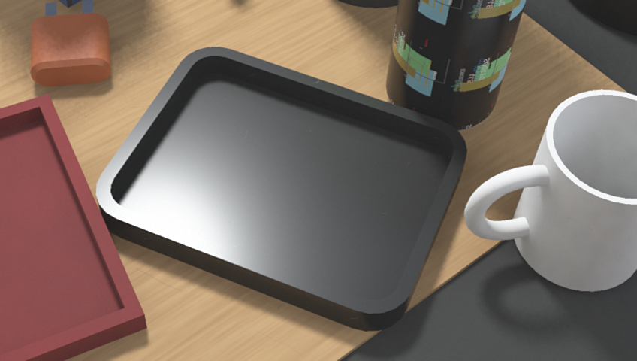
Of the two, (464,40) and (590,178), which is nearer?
(464,40)

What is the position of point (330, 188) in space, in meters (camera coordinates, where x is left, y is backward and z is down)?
(-0.007, -0.527, 0.004)

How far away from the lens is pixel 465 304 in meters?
0.494

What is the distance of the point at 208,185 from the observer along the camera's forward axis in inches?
20.61

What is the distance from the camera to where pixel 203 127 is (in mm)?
548

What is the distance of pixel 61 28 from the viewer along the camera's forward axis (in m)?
0.565

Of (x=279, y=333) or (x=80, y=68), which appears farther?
(x=80, y=68)

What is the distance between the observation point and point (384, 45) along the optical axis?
0.599 m

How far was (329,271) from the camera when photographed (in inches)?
19.47

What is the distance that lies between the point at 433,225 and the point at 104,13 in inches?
10.02

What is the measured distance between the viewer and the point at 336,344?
0.473 m

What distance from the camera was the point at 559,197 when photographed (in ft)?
1.502

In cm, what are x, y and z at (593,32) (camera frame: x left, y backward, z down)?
(-17.6, -62.0, -9.5)

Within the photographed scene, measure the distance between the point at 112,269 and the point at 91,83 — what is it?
0.461ft

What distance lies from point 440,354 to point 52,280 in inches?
7.73

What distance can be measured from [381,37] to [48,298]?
0.261 meters

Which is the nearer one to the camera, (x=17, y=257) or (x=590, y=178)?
(x=17, y=257)
